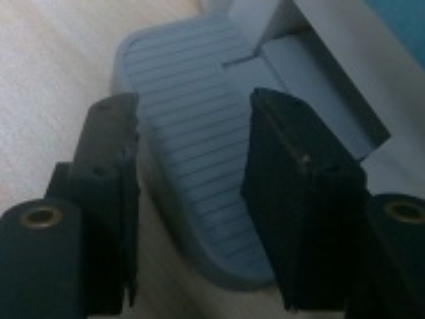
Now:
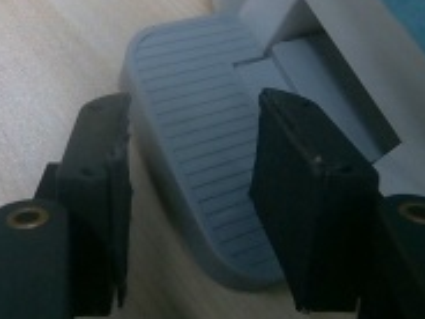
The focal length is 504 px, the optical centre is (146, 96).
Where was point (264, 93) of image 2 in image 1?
[255, 93]
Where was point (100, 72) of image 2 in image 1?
[92, 79]
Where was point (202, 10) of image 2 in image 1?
[191, 11]
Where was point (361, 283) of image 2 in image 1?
[352, 279]
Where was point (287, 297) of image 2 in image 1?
[278, 296]
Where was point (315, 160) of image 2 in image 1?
[303, 160]
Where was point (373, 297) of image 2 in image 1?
[362, 293]
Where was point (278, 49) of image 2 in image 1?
[268, 48]
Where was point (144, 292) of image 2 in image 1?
[140, 296]
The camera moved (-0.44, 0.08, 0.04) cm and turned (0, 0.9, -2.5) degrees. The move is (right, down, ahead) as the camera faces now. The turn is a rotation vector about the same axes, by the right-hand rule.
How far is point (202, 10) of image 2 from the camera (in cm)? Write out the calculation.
Same point in image 1: (191, 11)
Lens distortion: small
Without the rotation = (191, 11) rotated by (0, -0.9, 2.5) degrees = (187, 13)
Disparity in x = 187 - 202 = -15 px
Pixels from centre = 187 - 146 = 41 px
Depth = (focal length · move right - pixels from centre · move ahead) / disparity = (504 · (-0.44) - 41 · 0.04) / (-15) = (-221.76 - 1.64) / (-15) = -223.4 / (-15) = 14.9 cm
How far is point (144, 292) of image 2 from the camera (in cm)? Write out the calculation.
Same point in image 1: (140, 296)
Lens distortion: small
Without the rotation = (140, 296) rotated by (0, -0.9, 2.5) degrees = (123, 295)
Disparity in x = 123 - 144 = -21 px
Pixels from centre = 123 - 146 = -23 px
Depth = (focal length · move right - pixels from centre · move ahead) / disparity = (504 · (-0.44) - (-23) · 0.04) / (-21) = (-221.76 - (-0.92)) / (-21) = -220.84 / (-21) = 10.5 cm
